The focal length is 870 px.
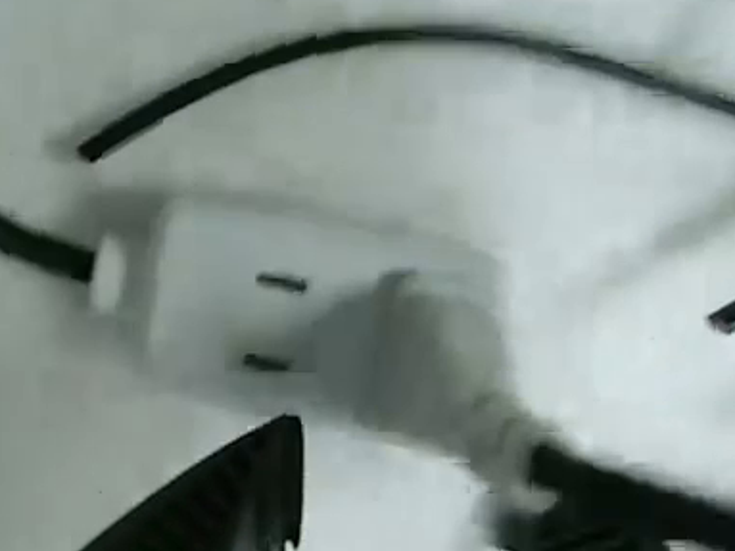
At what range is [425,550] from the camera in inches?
5.57

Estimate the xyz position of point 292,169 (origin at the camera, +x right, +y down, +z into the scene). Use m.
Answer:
(-0.012, -0.016, 0.135)

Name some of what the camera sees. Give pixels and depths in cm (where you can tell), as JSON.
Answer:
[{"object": "blurred plug", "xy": [415, 350]}, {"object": "outlet", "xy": [215, 300], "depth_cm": 12.3}]

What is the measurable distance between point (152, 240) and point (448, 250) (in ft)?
0.141

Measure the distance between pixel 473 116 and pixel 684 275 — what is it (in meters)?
0.044

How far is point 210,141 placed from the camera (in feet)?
0.437

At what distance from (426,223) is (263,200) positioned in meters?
0.026

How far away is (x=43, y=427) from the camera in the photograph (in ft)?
0.433

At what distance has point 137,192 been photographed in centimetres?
13.2

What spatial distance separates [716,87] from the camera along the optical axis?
0.144 metres

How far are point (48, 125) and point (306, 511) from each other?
71 millimetres

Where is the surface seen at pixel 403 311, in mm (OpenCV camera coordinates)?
(5, 5, 121)

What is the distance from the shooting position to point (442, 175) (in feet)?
0.456

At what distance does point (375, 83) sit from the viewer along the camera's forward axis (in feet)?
0.448

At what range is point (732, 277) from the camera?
146 millimetres
